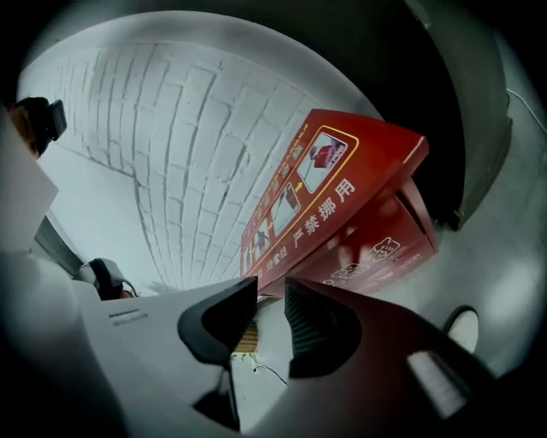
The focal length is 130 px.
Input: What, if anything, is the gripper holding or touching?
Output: A box with printed Chinese characters
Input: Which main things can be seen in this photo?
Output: The photo shows a red box with Chinese writing, a brick wall, a pale floor and the dark tips of a gripper.
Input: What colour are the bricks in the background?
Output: The bricks are white.
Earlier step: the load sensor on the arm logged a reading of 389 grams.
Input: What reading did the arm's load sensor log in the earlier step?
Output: The load sensor logged 389 grams.
Input: What's the distance from my viewpoint to the point at [215, 196]? In cm, please.
Output: 36.5 cm
